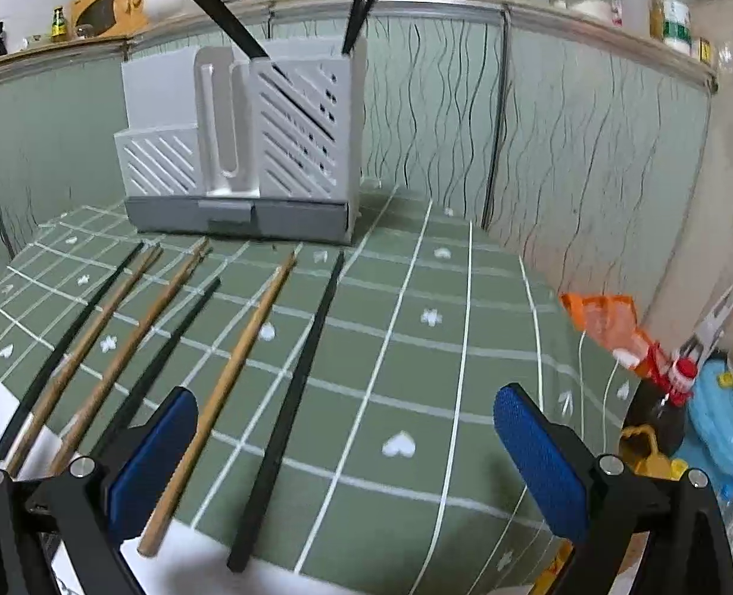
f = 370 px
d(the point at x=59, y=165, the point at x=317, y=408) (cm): 87.0
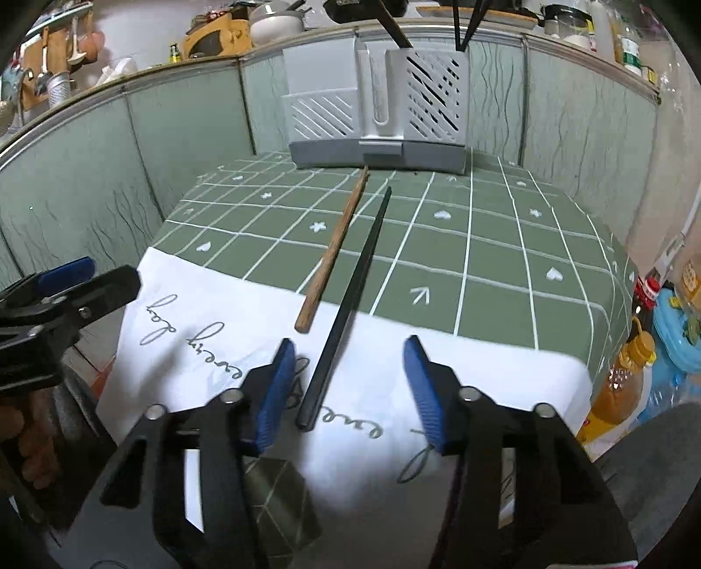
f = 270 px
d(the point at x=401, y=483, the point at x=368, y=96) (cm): 35.9
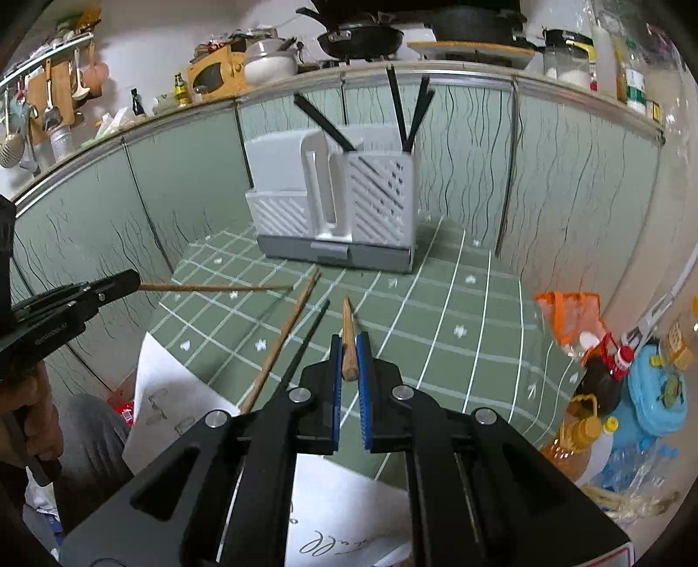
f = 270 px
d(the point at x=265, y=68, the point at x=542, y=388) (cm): 102.1
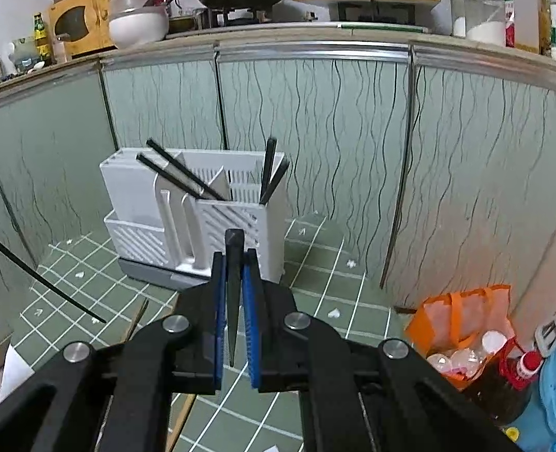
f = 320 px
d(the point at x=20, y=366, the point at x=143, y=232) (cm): 27.0
